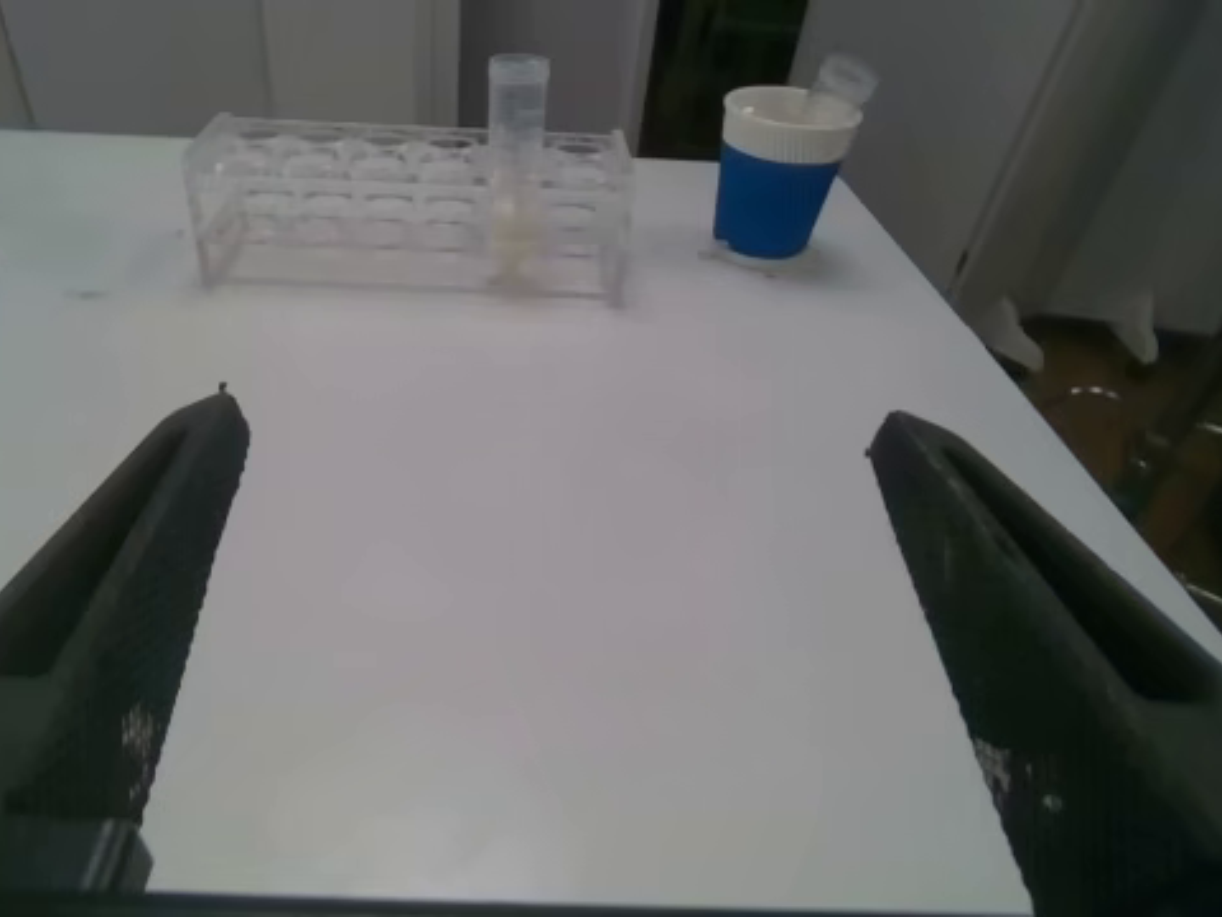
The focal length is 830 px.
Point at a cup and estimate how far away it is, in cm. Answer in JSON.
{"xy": [787, 138], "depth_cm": 45.5}
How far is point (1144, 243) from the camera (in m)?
1.698
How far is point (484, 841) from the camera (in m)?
0.227
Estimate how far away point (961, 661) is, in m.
0.099
